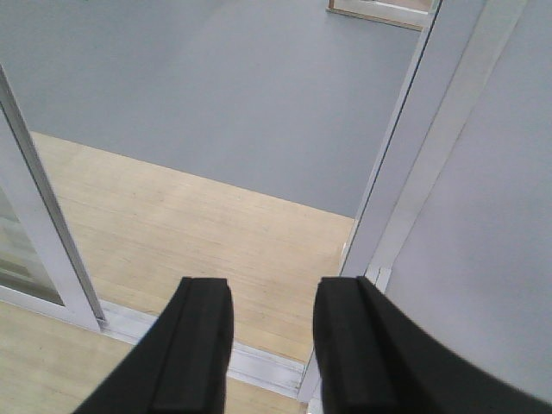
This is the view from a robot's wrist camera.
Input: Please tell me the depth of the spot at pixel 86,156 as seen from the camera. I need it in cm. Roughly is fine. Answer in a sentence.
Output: From the viewpoint of this photo, the spot at pixel 86,156 is 152cm away.
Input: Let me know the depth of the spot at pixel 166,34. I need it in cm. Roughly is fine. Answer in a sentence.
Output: The camera's distance to the spot at pixel 166,34 comes out to 222cm.
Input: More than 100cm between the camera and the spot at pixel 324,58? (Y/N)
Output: Y.
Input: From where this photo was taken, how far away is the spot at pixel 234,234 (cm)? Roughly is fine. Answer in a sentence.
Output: The z-distance from the camera to the spot at pixel 234,234 is 134cm.
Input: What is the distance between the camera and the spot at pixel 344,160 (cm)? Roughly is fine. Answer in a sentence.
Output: From the lens, the spot at pixel 344,160 is about 165cm away.
